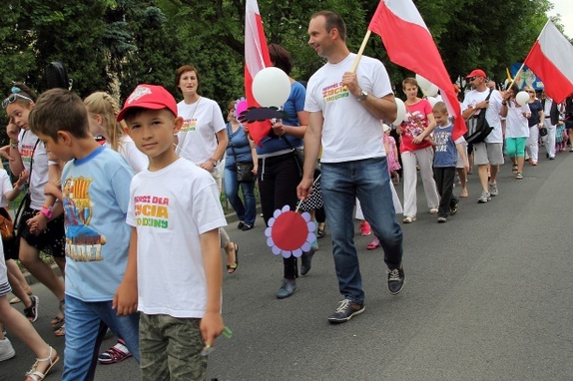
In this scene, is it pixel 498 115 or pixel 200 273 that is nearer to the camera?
pixel 200 273

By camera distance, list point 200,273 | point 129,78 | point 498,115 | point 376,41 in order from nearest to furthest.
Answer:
point 200,273 → point 498,115 → point 376,41 → point 129,78

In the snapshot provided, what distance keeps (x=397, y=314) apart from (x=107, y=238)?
252 centimetres

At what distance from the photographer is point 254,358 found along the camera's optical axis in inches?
165

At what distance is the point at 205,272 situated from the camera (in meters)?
2.66

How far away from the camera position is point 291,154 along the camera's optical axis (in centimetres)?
559

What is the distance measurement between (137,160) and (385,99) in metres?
1.79

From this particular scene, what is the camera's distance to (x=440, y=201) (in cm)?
905

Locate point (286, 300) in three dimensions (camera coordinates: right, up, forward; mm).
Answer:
(4, -928, 5502)

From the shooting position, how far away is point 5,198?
5.19 metres

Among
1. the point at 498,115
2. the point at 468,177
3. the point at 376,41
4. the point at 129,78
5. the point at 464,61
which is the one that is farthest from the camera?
the point at 464,61

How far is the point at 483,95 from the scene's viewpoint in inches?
426

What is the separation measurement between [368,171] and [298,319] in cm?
124

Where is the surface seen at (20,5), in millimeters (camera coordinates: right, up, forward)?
(-7402, 5150, 18224)

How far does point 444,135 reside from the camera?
924 cm

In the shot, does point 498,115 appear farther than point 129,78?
No

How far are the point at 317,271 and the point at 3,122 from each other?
44.0 feet

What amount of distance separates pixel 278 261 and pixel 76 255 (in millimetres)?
4217

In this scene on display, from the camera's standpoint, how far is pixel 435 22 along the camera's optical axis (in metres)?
20.1

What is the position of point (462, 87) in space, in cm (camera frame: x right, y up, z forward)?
(915, 536, 3433)

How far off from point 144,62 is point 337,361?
20.8m

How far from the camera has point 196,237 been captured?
2.71m

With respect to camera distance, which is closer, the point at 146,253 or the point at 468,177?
the point at 146,253
